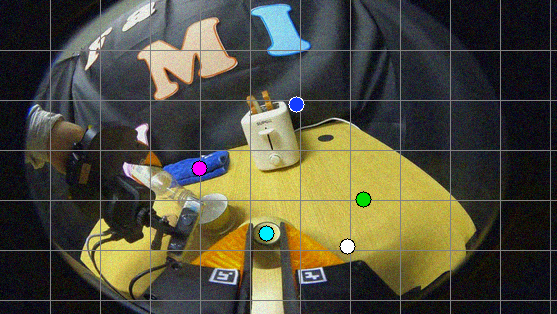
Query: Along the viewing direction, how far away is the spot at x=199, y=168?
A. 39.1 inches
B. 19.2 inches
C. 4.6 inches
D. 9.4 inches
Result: B.
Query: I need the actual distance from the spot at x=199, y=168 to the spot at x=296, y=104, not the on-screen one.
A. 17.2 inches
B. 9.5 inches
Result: A.
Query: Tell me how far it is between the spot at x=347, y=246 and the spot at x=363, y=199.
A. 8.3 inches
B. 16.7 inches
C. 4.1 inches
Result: C.
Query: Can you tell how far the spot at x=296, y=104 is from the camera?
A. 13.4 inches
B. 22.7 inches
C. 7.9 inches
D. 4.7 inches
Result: B.
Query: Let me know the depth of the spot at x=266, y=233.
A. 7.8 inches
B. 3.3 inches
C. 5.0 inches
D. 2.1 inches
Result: C.
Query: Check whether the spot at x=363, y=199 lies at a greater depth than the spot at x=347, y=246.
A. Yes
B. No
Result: A.
